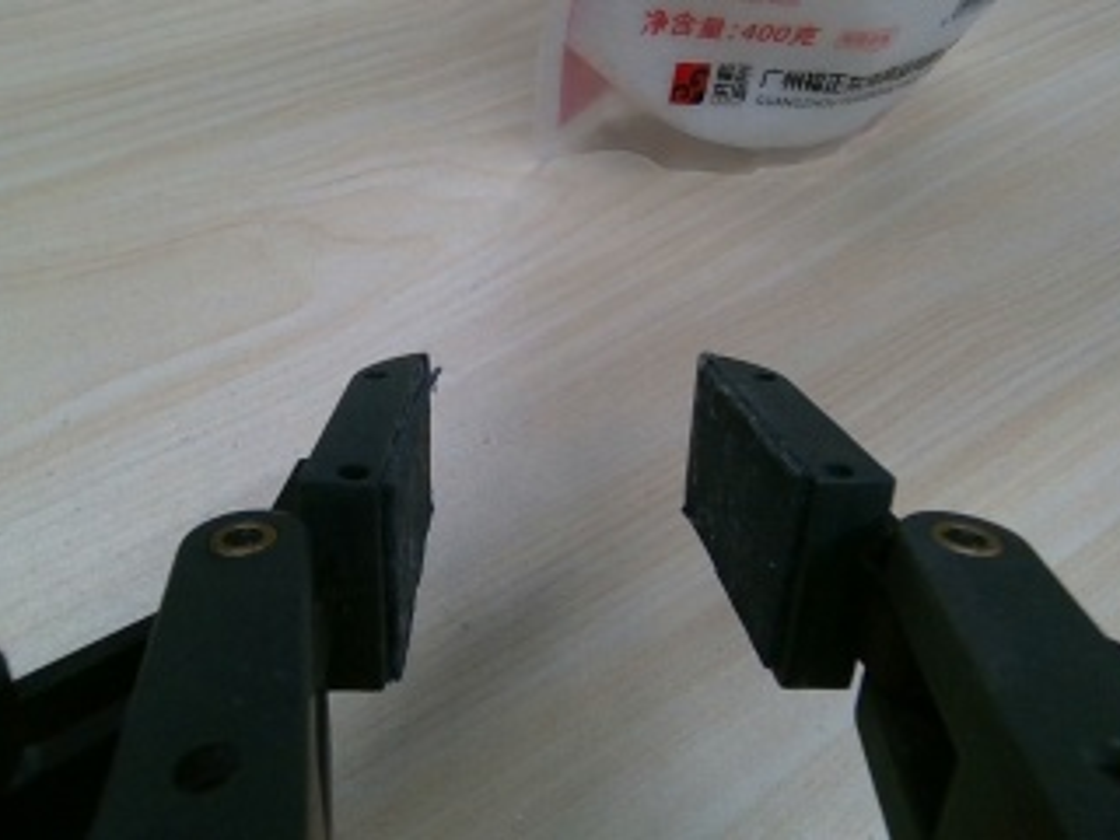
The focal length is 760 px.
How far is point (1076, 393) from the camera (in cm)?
16.8
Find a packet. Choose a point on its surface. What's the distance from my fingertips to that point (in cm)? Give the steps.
Where the fingertips would meet: pixel (547, 387), depth ≈ 10.8 cm
Packet: pixel (722, 78), depth ≈ 16.8 cm
Forward = object depth - fingertip depth = 16.8 - 10.8 = 6.0 cm
Right of the fingertips ≈ 4.2 cm
Down from the fingertips ≈ -7.1 cm
Distance = √(forward² + right² + down²) = √(6.0² + 4.2² + (-7.1)²) = 10.2 cm
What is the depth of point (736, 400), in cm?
9.7
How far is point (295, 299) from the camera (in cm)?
16.4
